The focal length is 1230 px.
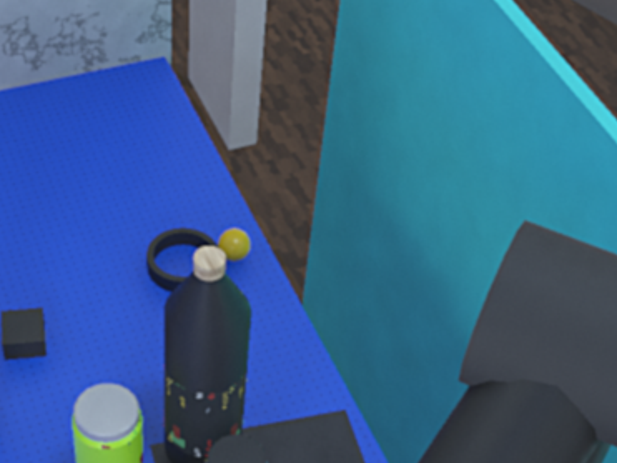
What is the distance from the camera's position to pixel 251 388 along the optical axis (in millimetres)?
1445

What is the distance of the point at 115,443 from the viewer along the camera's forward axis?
1219mm

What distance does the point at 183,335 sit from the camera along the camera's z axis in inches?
46.76

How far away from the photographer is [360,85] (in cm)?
196.7

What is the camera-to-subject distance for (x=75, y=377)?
1.434 metres

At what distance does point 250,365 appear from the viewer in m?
1.469

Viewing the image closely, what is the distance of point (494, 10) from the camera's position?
1.538 metres
